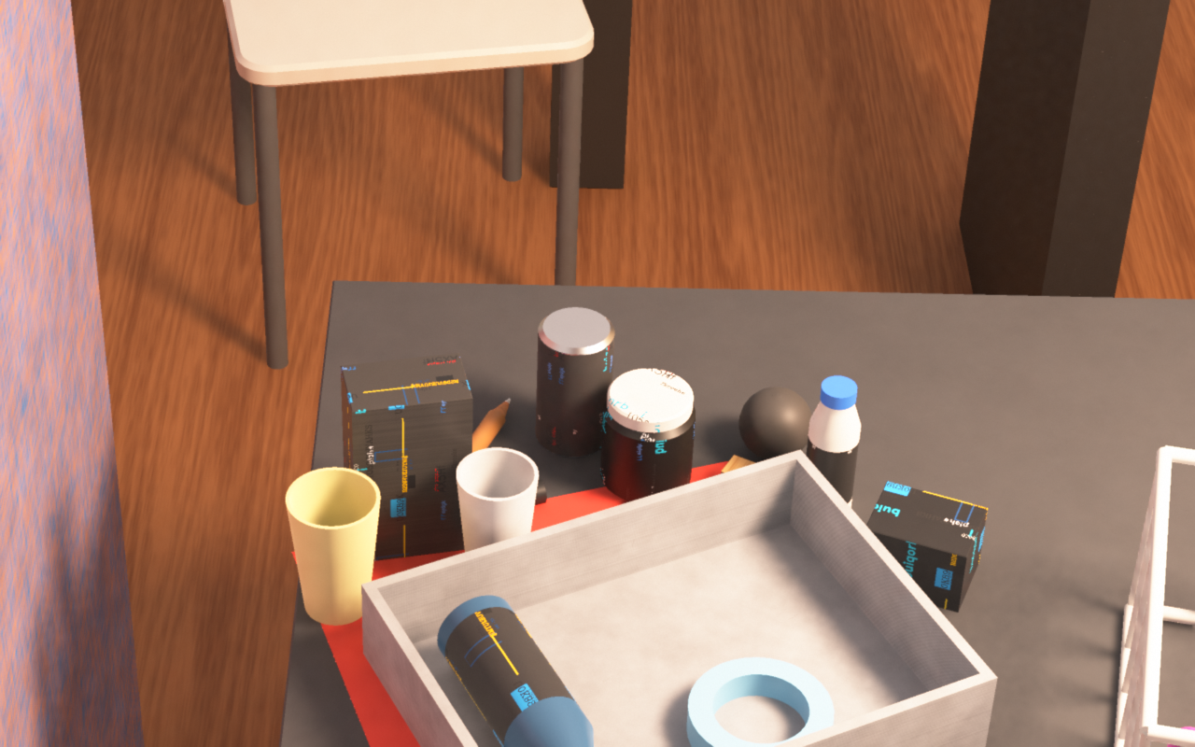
Prompt: the depth at the bottle at (836,435)? A rough figure will do.
Response: About 2.3 m.

Prompt: Of pixel (556,108) and the box at (931,540), which lies nearer to the camera?
Response: It's the box at (931,540).

Prompt: Please determine how far apart the bottle at (836,435) and pixel (1174,422) are. A rough figure will do.
Response: Around 0.4 m.

Prompt: Find the depth of pixel (283,89). A rough figure will do.
Response: Roughly 4.1 m from the viewpoint.

